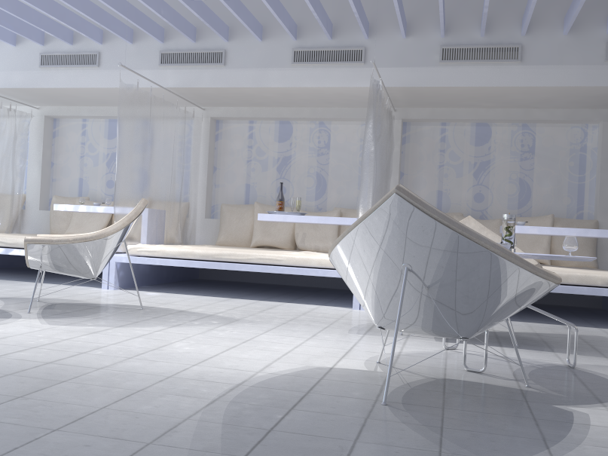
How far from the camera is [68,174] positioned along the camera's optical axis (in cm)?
836

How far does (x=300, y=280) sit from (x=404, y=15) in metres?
3.03

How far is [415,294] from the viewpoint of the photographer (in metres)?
2.47

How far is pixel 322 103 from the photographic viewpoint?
23.8 ft

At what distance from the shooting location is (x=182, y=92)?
23.0 feet

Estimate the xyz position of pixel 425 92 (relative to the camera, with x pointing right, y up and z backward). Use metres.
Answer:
(1.16, 1.30, -6.46)

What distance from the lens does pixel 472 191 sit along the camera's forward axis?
7.28m

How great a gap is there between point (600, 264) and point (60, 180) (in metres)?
6.34

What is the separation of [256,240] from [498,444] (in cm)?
552

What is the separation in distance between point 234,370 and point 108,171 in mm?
6076

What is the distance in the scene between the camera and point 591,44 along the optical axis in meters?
5.93

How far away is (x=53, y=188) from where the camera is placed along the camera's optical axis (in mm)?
8395

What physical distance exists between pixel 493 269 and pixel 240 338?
1623mm

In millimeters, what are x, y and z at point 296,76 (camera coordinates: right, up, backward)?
(-74, 1471, -6499)

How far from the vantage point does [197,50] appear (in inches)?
264

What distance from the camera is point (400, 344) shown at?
12.0 feet

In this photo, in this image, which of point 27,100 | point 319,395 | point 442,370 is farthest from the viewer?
point 27,100

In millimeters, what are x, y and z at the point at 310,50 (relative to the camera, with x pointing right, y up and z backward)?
(64, 1713, -6452)

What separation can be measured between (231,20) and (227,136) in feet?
5.25

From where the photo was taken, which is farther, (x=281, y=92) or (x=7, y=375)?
(x=281, y=92)

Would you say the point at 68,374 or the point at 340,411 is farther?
the point at 68,374

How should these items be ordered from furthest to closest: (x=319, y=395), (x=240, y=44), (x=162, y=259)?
(x=240, y=44), (x=162, y=259), (x=319, y=395)
